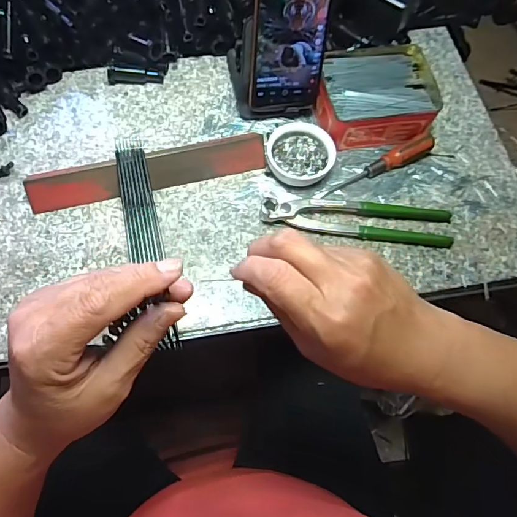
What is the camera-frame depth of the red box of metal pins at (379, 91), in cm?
49.3
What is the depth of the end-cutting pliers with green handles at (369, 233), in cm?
45.8
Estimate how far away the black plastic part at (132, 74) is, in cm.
52.6
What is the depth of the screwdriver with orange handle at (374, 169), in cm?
47.7
